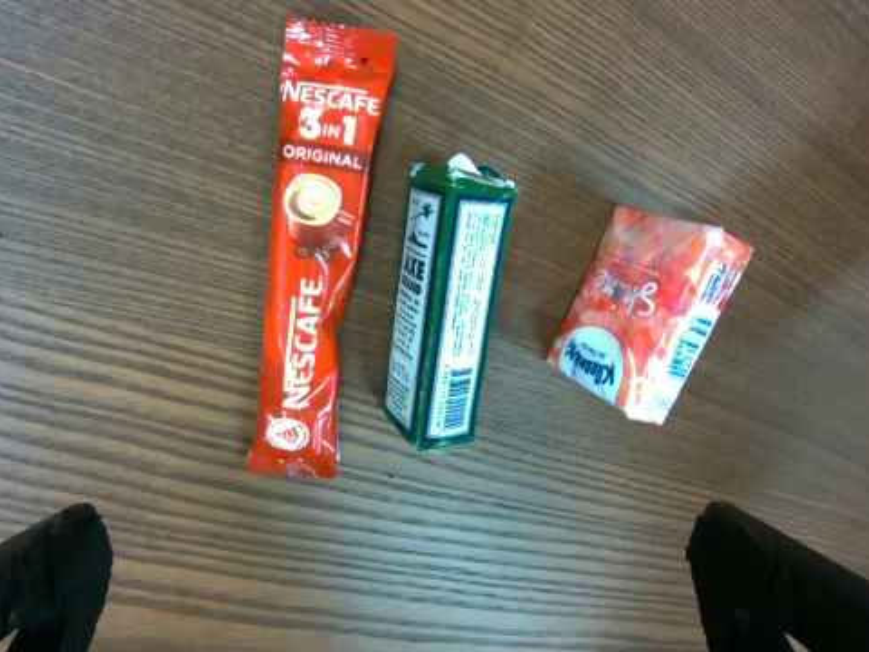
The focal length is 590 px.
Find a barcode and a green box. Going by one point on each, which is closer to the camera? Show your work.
Barcode: pixel (697, 332), depth ≈ 21.3 cm
Green box: pixel (460, 201), depth ≈ 18.2 cm
Compare the depths: 18.2 < 21.3
Closer: green box
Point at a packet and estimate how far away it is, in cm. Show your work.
Pixel: (665, 270)
Opposite edges: (601, 397), (688, 222)
Span in pixels = sqrt((688 - 601)^2 + (397 - 222)^2) = 195 px
Physical span ≈ 7.2 cm
Distance from the camera = focal length * physical span / span in pixels = 590 * 7.2 / 195 = 21.8 cm
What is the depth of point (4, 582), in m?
0.07
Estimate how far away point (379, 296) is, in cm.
22.2
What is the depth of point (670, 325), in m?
0.21
